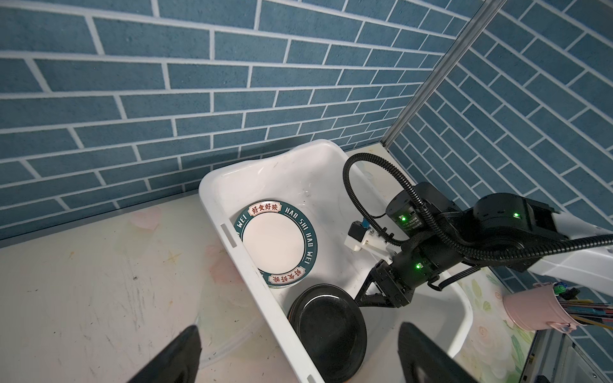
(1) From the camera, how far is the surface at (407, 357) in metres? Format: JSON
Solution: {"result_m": 0.082}
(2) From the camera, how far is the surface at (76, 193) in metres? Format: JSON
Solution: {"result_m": 0.360}
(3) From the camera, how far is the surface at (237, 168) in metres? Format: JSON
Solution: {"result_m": 0.362}
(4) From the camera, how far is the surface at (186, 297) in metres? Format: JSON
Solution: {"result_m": 0.376}
